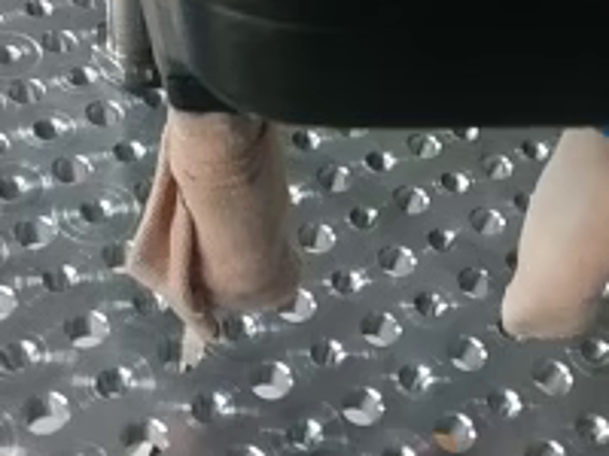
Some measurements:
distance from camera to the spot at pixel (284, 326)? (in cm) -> 20.5cm.
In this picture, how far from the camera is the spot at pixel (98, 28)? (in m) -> About 0.255m.
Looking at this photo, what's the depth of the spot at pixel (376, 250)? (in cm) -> 22.2cm.
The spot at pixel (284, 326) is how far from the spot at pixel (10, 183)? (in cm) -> They're about 7.3cm apart.
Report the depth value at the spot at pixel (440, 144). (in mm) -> It's about 246mm away.
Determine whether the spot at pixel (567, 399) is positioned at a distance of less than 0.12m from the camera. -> No.
